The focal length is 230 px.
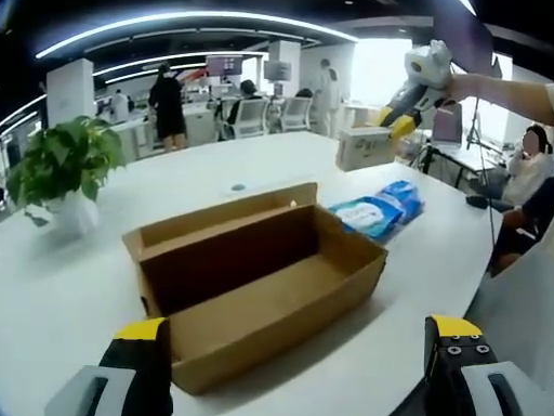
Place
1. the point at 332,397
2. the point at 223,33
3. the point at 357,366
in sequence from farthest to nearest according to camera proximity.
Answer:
the point at 223,33, the point at 357,366, the point at 332,397

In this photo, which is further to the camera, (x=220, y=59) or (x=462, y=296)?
(x=220, y=59)

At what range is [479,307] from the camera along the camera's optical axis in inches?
9.74

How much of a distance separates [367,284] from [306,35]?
6.600m

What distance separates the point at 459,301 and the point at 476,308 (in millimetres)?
44

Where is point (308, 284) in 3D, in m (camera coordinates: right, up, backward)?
(0.048, -0.117, -0.335)

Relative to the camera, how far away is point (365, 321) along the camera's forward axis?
10.65 inches

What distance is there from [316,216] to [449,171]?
6.427 ft

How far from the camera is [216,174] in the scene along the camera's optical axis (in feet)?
2.404

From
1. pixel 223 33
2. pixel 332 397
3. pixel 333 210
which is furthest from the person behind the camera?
pixel 223 33

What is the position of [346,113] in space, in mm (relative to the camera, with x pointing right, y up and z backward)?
(1471, 2078, -4511)

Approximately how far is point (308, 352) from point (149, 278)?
225 mm

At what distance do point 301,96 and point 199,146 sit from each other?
8.248 ft

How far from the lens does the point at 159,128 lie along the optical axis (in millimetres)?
2366

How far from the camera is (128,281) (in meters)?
0.328

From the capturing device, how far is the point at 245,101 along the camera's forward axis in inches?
98.25

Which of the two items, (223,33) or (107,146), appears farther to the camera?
(223,33)

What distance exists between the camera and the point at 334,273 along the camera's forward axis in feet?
1.154

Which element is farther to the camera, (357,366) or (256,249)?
(256,249)

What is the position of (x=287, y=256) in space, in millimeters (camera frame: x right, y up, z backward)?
(17, -81, -379)

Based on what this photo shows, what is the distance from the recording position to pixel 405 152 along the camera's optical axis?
2.375m

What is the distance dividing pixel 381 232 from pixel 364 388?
28.6cm

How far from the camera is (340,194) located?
23.81 inches
